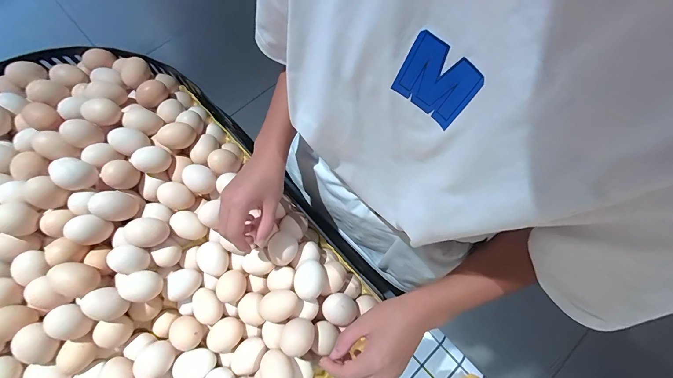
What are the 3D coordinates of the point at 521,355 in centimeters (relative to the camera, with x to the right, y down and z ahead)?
(74.8, 67.5, 123.6)

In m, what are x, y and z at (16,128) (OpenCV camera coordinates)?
(-0.504, -0.096, 0.480)

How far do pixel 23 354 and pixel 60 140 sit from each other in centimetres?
28.5

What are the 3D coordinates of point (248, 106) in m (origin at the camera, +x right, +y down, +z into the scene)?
(-0.455, -0.427, 1.584)

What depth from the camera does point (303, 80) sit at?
27.6 cm

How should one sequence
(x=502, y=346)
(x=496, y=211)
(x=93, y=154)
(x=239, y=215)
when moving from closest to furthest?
(x=496, y=211), (x=239, y=215), (x=93, y=154), (x=502, y=346)

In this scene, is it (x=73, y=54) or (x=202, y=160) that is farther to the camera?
(x=73, y=54)

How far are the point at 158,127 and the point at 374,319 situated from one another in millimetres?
445

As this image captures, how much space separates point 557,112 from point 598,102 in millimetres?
17

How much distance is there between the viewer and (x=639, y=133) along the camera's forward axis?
0.489 ft

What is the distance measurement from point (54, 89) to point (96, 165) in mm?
166

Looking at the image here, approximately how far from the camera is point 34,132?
0.454 meters

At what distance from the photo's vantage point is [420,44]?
198mm

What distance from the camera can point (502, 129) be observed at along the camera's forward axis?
18.7 centimetres

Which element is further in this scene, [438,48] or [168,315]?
[168,315]

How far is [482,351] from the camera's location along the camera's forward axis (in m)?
1.233

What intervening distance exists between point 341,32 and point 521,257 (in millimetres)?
288

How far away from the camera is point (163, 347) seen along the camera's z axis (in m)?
0.419

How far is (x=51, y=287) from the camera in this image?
1.279 feet

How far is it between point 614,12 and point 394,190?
0.191m

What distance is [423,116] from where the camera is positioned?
0.748ft

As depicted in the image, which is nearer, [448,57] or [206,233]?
[448,57]

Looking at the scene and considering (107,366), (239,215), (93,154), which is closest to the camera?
(239,215)
